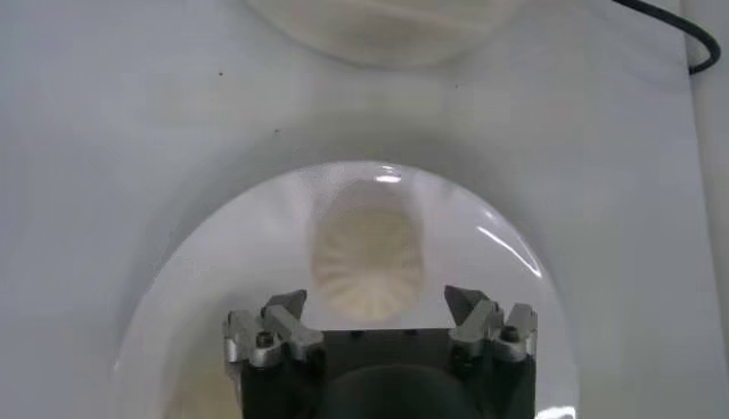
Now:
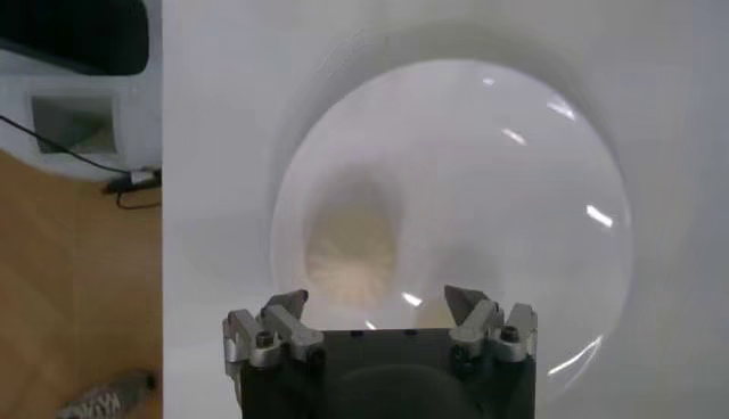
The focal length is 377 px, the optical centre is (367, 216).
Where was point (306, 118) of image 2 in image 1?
[174, 230]
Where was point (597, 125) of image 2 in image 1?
[523, 219]
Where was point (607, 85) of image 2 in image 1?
[529, 175]
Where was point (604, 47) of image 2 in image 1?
[522, 133]
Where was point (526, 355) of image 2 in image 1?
on the gripper
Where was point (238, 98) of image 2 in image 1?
[78, 207]
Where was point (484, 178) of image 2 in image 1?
[401, 291]
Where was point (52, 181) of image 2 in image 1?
out of view
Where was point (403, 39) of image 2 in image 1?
[296, 128]
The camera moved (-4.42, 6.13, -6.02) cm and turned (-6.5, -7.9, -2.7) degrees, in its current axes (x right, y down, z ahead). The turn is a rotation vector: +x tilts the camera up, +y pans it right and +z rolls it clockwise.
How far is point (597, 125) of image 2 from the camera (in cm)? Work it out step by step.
In image 1: (523, 219)
Lens distortion: small
Without the rotation = (523, 219) rotated by (6.5, 7.9, 2.7) degrees = (590, 184)
Shift in y = 184 - 125 = 59 px
Pixels from centre = 184 - 216 = -32 px
Depth = (focal length * move down - pixels from centre * move ahead) / shift = (377 * 6.13 - (-32) * (-6.02)) / 59 = (2311.01 - 192.64) / 59 = 2118.37 / 59 = 35.9 cm
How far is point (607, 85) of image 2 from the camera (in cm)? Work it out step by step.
In image 1: (529, 175)
Lens distortion: small
Without the rotation = (529, 175) rotated by (6.5, 7.9, 2.7) degrees = (602, 136)
Shift in y = 136 - 85 = 51 px
Pixels from centre = 136 - 216 = -80 px
Depth = (focal length * move down - pixels from centre * move ahead) / shift = (377 * 6.13 - (-80) * (-6.02)) / 51 = (2311.01 - 481.6) / 51 = 1829.41 / 51 = 35.9 cm
